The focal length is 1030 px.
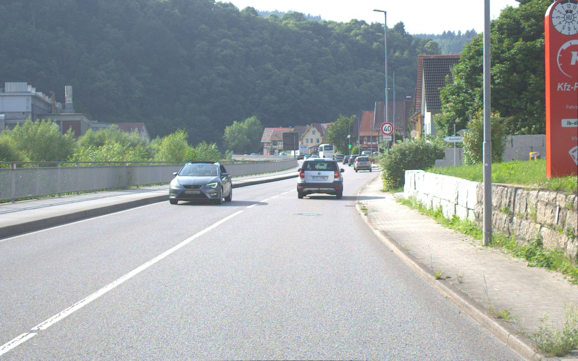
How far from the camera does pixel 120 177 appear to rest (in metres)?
42.6

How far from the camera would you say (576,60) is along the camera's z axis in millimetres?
17133

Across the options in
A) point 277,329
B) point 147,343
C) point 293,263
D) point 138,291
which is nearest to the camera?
point 147,343

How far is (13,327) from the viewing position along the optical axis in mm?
9363

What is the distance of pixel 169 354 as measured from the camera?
806 centimetres

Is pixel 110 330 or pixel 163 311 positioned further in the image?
pixel 163 311

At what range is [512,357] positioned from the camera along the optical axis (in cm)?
818

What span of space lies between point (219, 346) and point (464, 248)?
877 cm

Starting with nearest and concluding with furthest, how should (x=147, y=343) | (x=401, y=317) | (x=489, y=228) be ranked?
1. (x=147, y=343)
2. (x=401, y=317)
3. (x=489, y=228)

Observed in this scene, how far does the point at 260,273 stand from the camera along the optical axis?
14.0 m

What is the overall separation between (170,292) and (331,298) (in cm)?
189

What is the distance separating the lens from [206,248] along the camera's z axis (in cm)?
1774

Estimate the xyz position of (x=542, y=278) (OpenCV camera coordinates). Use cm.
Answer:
(307, 122, 1243)

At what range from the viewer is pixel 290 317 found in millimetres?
10218

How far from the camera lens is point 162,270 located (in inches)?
563

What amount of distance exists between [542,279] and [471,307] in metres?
2.11

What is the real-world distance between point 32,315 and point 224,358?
3024 mm

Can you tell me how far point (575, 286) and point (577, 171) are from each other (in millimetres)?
5998

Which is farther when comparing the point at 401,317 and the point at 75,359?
the point at 401,317

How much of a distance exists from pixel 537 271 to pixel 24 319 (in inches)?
257

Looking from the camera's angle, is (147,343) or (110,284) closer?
(147,343)

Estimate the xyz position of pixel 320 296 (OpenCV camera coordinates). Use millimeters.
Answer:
(380, 1366, 11870)

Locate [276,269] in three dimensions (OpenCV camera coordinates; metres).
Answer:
(-0.15, 1.31, 14.73)
